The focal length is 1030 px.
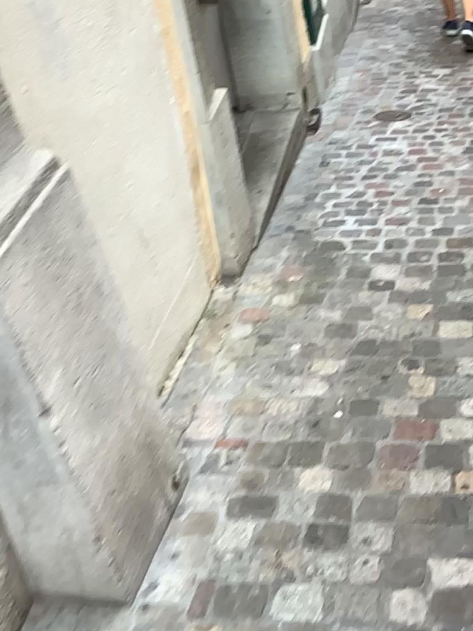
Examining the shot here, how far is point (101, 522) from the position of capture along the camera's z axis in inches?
82.6

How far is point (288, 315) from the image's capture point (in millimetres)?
3107

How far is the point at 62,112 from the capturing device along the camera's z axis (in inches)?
86.2

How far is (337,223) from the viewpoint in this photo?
3678 mm

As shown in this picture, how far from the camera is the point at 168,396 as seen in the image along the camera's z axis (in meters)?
2.75

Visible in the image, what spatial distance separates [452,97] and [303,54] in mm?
772

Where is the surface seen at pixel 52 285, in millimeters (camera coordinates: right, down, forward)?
(-328, -55, 1879)

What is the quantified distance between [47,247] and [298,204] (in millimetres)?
2113

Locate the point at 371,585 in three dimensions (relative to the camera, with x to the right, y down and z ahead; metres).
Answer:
(0.26, 0.52, 2.05)

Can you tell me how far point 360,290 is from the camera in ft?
10.5

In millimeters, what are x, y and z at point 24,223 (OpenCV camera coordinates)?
(-375, -165, 1848)

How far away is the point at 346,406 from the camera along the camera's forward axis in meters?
2.63

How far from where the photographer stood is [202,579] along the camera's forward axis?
2116 millimetres

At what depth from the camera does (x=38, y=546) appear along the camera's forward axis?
6.97 ft
